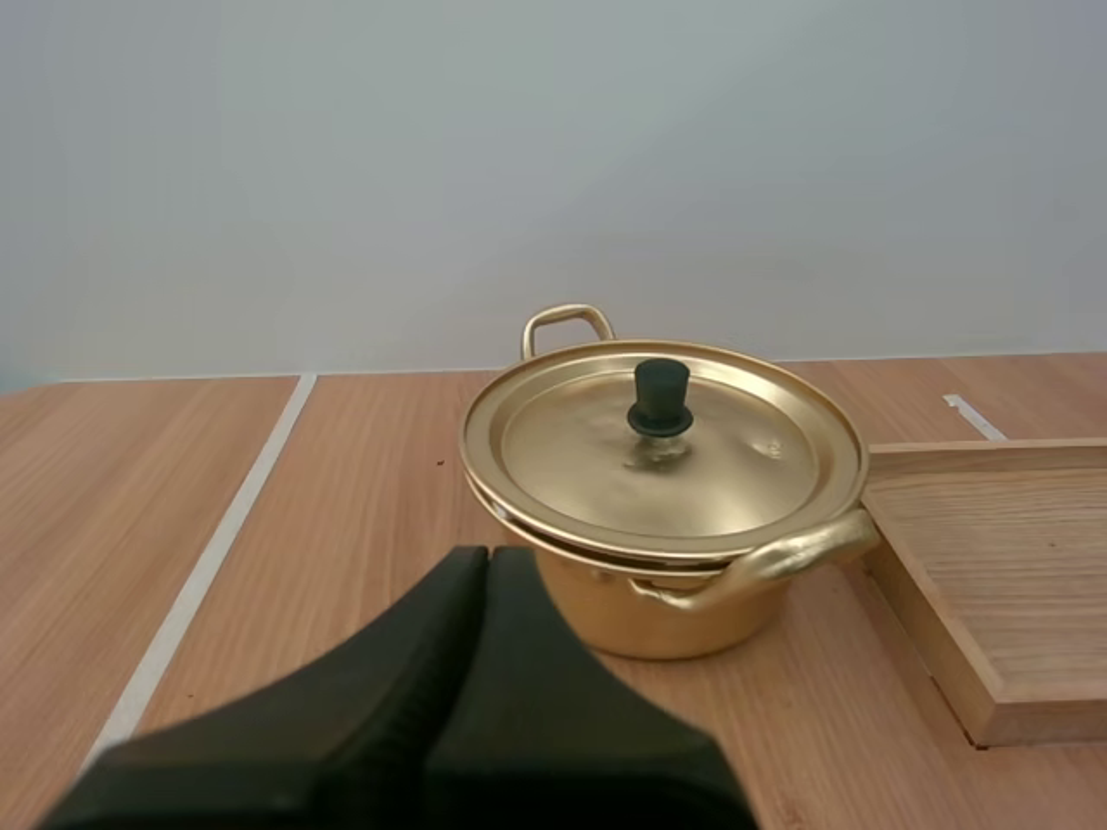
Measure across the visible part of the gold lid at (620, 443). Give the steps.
Real size ≈ 16.4 cm
Edge pixels: (468, 417), (862, 485)
Size in the image = √((862 − 468)² + (485 − 417)²) = 400 px
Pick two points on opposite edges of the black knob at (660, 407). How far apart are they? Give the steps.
Real size ≈ 3.2 cm
Edge pixels: (660, 358), (660, 436)
Size in the image = 436 − 358 = 78 px
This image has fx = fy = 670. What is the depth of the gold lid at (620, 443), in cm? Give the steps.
Depth = focal length × real size / size in the image = 670 × 16.4 / 400 = 27.5 cm
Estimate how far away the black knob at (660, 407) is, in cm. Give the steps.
Depth = focal length × real size / size in the image = 670 × 3.2 / 78 = 27.5 cm
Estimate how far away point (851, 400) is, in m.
0.454
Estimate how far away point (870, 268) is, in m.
0.472
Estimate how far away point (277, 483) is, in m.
0.378
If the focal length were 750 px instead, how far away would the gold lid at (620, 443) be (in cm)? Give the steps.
Depth = focal length × real size / size in the image = 750 × 16.4 / 400 = 30.7 cm
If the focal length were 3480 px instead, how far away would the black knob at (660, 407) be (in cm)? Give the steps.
Depth = focal length × real size / size in the image = 3480 × 3.2 / 78 = 142.8 cm
